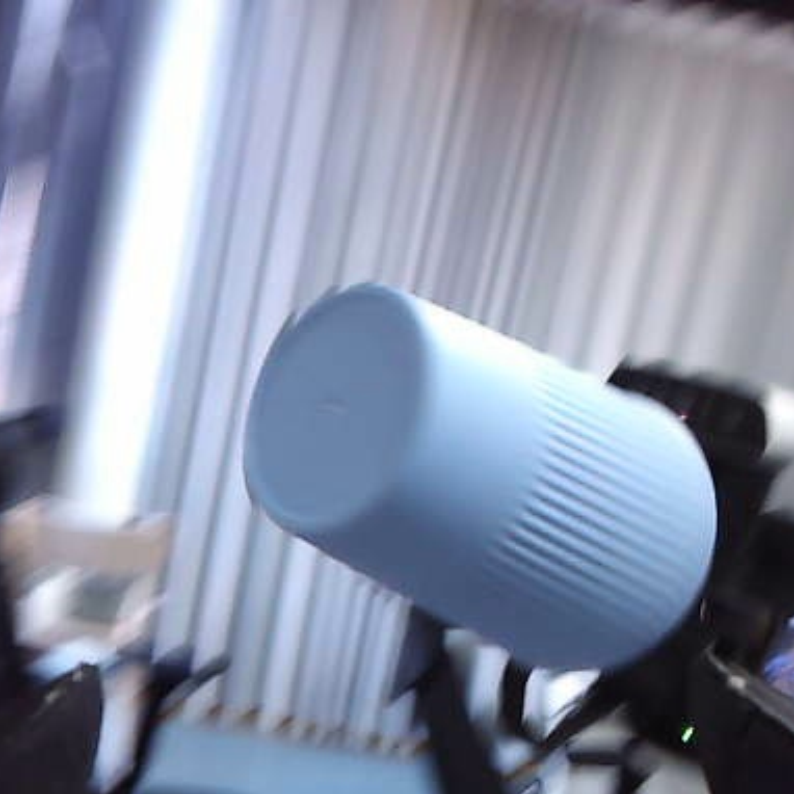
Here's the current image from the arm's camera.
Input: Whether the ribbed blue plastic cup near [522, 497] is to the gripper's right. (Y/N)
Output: Y
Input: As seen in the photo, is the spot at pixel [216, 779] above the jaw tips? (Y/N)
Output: N
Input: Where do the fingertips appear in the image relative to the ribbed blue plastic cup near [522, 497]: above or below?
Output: below
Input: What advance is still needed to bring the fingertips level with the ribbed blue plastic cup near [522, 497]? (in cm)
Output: 10
